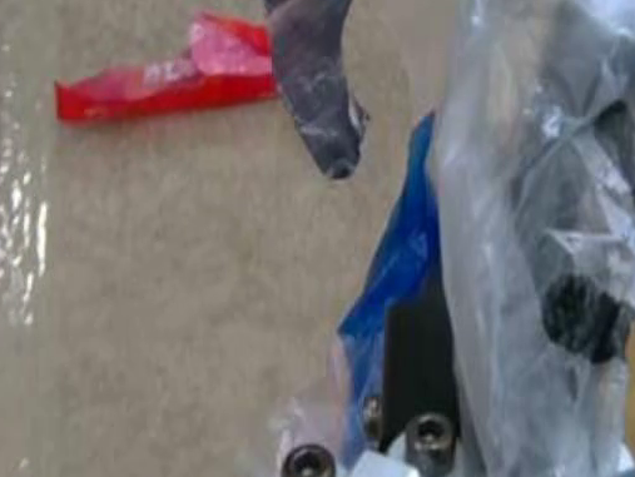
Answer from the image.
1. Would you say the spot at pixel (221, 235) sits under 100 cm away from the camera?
yes
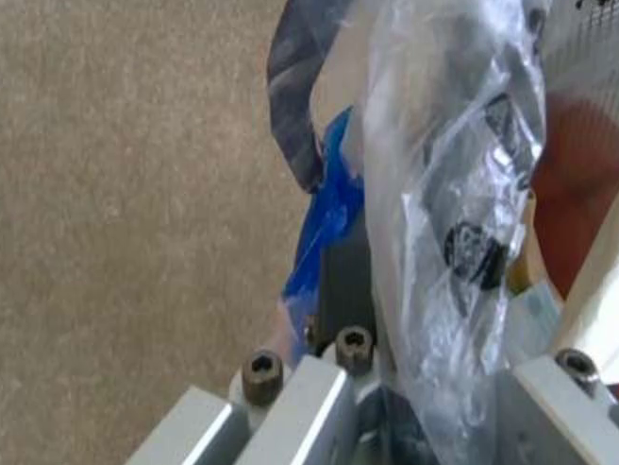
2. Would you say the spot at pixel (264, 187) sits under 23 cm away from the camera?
no
